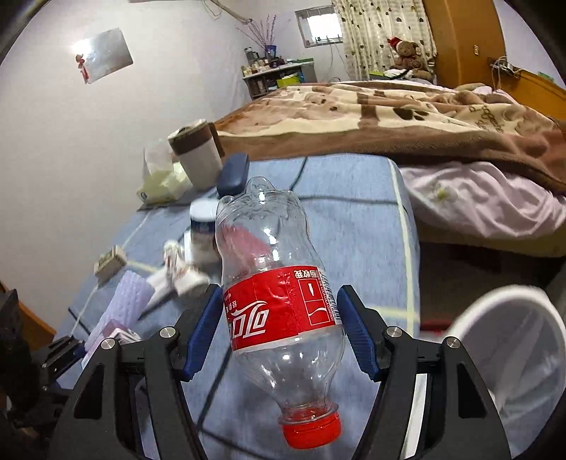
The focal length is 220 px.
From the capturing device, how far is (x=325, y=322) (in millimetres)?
92

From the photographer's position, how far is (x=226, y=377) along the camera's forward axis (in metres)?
0.162

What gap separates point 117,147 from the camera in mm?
1051

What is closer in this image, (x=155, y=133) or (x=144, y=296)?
(x=144, y=296)

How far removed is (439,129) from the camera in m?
0.477

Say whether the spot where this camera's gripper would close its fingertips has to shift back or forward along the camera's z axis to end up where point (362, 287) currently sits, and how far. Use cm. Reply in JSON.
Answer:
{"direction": "forward", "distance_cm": 6.1}

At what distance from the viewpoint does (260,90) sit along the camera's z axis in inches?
82.30

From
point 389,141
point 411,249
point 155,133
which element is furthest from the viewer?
point 155,133

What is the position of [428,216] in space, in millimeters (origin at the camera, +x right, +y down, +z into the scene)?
(324, -41, 387)

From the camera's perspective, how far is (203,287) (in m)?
0.227

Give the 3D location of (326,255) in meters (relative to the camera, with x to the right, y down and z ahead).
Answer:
(0.053, 0.022, 0.228)

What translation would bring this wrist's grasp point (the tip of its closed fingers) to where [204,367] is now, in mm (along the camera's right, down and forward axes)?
(-71, 90, 43)

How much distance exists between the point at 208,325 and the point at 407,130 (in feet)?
2.257

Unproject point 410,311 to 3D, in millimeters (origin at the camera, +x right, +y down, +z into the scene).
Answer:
(118, 68, 158)

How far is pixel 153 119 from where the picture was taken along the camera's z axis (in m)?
1.239

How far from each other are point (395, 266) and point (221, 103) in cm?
217.9

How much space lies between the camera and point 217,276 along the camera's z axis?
9.72 inches

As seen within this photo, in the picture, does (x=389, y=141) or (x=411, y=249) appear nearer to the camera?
(x=411, y=249)

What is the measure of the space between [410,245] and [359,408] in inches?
6.79

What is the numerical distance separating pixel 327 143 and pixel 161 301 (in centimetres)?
51.7

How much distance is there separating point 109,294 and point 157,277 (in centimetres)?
13.5

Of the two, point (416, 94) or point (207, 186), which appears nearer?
point (207, 186)

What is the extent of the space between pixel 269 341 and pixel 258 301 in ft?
0.061

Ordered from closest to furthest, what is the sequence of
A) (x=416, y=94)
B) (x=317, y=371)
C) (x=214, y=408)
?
(x=317, y=371), (x=214, y=408), (x=416, y=94)

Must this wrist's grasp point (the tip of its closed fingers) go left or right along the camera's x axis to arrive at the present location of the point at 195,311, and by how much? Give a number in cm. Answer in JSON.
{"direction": "left", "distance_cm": 3.8}

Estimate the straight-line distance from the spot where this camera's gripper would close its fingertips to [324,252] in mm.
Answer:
116

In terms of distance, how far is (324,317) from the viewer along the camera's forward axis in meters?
0.093
